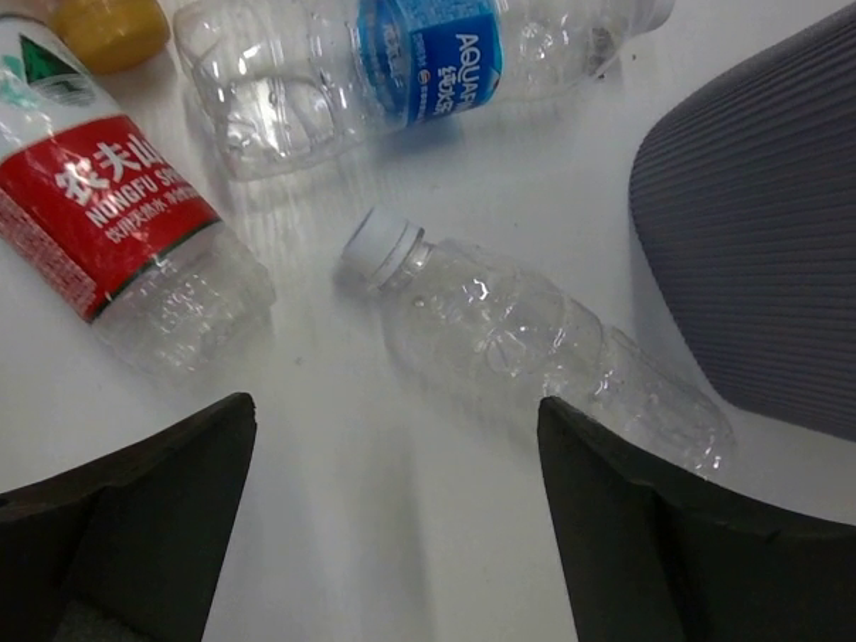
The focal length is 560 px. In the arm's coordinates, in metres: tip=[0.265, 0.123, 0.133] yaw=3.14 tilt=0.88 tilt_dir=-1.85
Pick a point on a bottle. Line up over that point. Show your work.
Bottle: at (476, 322)
Spot straight below the gripper: (325, 367)
Gap right in the picture ≈ 0.060 m
Gap up in the picture ≈ 0.022 m
Picture right, in the arm's axes = (cos(yaw), sin(yaw)) = (cos(3.14), sin(3.14)) = (-1.000, 0.002)
Picture up, in the arm's axes = (-sin(yaw), cos(yaw)) = (-0.002, -1.000)
Move = gap right × picture right + gap up × picture up = 0.060 × (-1.000, 0.002) + 0.022 × (-0.002, -1.000) = (-0.060, -0.022) m
Goal = tip + move = (0.265, 0.123) + (-0.060, -0.022) = (0.205, 0.101) m
Distance to move = √((-0.060)² + (-0.022)²) = 0.064 m
Already lined up (within 0.02 m)? 0.064 ≥ 0.02, so no
